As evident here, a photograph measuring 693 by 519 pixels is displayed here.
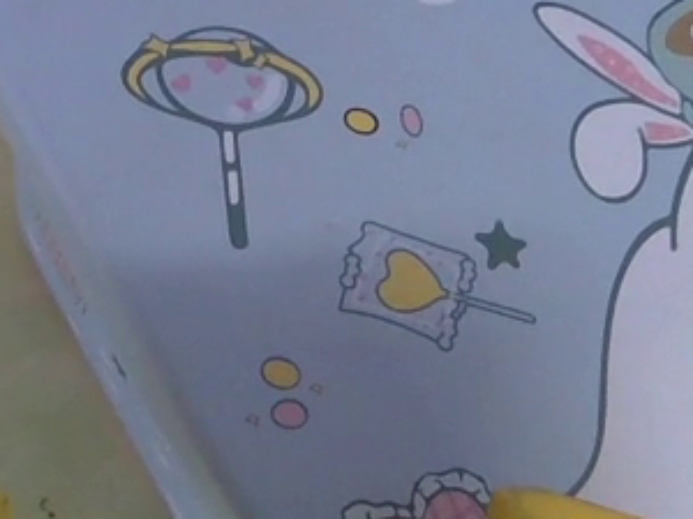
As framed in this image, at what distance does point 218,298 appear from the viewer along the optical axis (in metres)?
0.095

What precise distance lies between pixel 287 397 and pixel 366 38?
0.144 ft

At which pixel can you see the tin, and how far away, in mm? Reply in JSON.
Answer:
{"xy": [467, 222], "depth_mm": 107}

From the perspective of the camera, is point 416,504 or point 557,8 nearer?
point 416,504

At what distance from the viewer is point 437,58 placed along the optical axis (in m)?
0.111

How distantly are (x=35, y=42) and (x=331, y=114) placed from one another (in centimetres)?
3.4

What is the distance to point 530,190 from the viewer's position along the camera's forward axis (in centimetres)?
11.1

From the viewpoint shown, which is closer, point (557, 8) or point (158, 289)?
point (158, 289)

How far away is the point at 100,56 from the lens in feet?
0.319

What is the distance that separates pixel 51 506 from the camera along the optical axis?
0.502ft

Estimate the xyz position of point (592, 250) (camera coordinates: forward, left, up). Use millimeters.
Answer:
(112, -29, 1)

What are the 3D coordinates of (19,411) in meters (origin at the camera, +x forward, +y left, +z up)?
(0.155, 0.057, -0.027)

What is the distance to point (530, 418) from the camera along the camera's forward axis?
0.341ft

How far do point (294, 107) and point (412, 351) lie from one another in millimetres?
30

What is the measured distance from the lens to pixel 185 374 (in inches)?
3.65

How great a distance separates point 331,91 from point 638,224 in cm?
4.1

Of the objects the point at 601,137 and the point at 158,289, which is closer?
the point at 158,289

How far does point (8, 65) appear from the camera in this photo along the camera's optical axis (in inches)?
3.71
